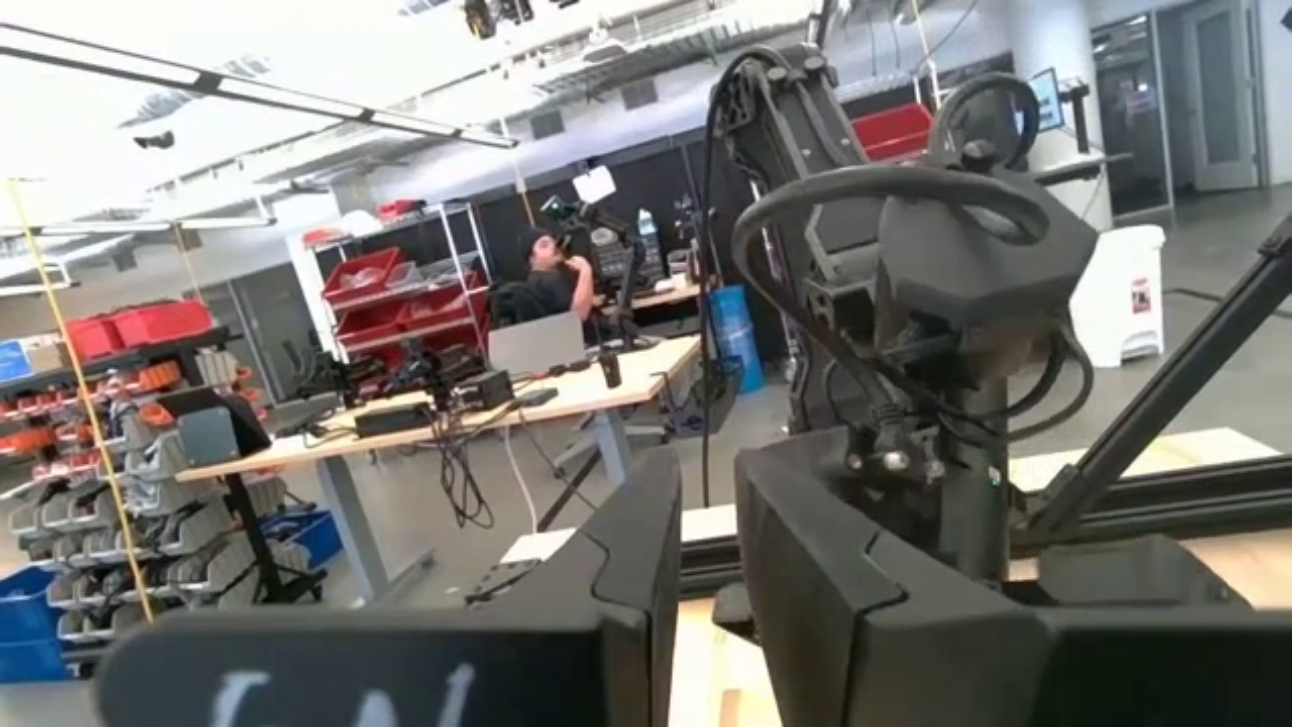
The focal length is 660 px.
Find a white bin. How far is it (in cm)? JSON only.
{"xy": [1115, 303], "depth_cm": 311.8}
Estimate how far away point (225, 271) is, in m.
4.78
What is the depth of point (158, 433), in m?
2.29
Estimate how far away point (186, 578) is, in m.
2.40
